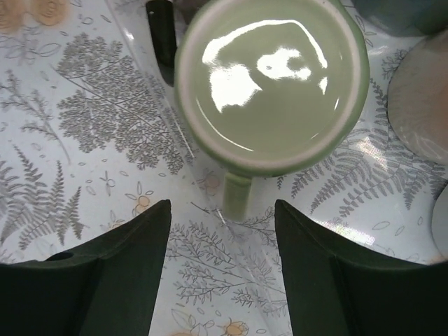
Prompt: From the camera's viewpoint, on which side of the peach mug at (419,106) is the green mug at (269,84) not located: left or right?
Response: right

Prompt: To stack the green mug at (269,84) on top of the peach mug at (419,106), which way across the picture must the green mug at (269,84) be moved, right or left?
Response: right

